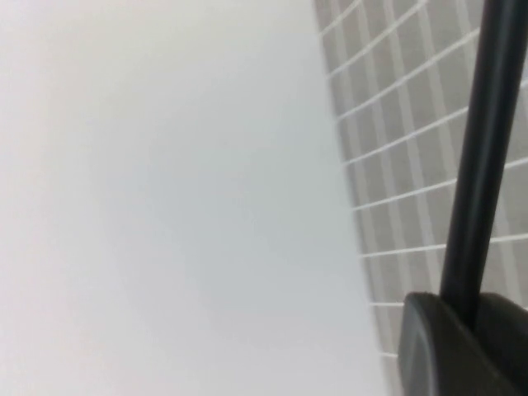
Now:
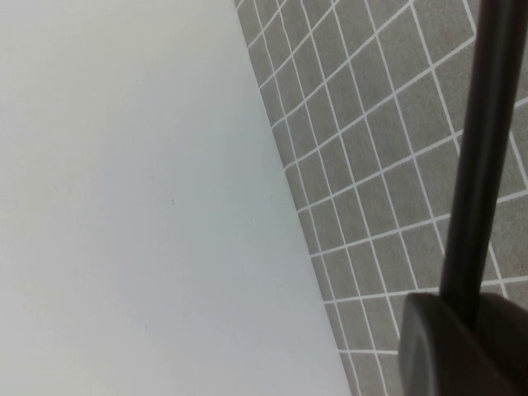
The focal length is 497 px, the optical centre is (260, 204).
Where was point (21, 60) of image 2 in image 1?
out of view
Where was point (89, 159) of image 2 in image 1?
[145, 92]
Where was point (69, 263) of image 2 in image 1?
[123, 191]
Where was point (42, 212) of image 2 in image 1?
[99, 139]
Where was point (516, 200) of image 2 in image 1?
out of view
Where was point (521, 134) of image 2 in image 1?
out of view
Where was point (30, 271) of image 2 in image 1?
[86, 195]
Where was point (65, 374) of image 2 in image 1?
[115, 294]
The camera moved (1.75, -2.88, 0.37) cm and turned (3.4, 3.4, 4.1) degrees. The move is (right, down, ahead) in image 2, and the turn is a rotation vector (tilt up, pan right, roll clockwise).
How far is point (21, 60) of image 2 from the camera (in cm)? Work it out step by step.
Same point in image 1: out of view, so can't triangulate
Depth by eye ≈ 50.3 cm
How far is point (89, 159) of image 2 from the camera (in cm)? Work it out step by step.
Same point in image 1: (145, 92)
Lens distortion: small
Without the rotation = (145, 92) rotated by (-3.4, -3.4, -4.1) degrees = (108, 131)
Disparity in y = 131 - 159 = -28 px
Pixels from centre = 131 - 204 = -73 px
Depth = (focal length * move down - pixels from centre * move ahead) / disparity = (497 * (-2.88) - (-73) * 0.37) / (-28) = (-1431.36 - (-27.01)) / (-28) = -1404.35 / (-28) = 50.2 cm
